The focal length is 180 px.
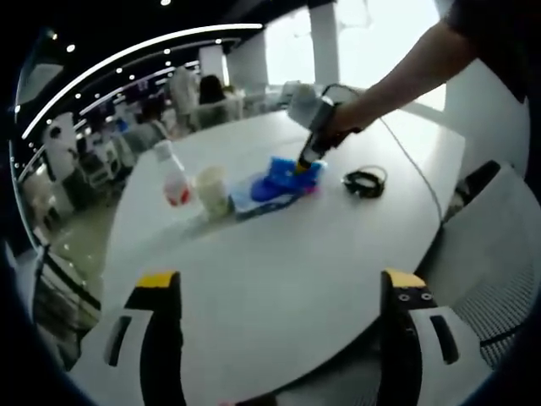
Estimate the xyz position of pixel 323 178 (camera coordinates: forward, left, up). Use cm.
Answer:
(43.2, -11.1, 5.0)

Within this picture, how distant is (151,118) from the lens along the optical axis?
1.262 meters

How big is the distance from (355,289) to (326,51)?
3369 mm

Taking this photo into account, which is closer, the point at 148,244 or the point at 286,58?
the point at 148,244

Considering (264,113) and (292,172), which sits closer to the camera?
(292,172)

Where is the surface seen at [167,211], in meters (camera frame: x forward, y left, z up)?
(0.376, 0.267, -0.031)

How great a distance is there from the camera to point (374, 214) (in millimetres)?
316

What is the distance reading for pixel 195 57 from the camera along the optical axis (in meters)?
3.843

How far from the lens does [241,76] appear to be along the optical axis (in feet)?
14.972

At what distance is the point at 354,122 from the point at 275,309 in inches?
12.21

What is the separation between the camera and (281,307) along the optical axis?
0.200 m

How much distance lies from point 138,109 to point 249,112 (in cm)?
198.1

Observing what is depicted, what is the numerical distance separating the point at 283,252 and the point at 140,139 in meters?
1.793

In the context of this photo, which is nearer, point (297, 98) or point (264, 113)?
point (297, 98)

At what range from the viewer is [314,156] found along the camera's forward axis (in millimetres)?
337

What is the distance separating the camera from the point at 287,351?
151 millimetres

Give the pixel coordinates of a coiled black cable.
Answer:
[365,181]

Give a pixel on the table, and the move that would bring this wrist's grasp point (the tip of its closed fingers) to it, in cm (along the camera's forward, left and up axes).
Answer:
(279, 262), offset (13.3, -0.4, -4.4)

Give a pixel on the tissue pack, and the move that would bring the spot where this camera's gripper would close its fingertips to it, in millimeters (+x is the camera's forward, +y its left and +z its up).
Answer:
(279, 182), offset (257, -5, 86)

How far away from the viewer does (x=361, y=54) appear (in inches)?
70.60

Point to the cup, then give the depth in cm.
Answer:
[212,189], 30.5 cm
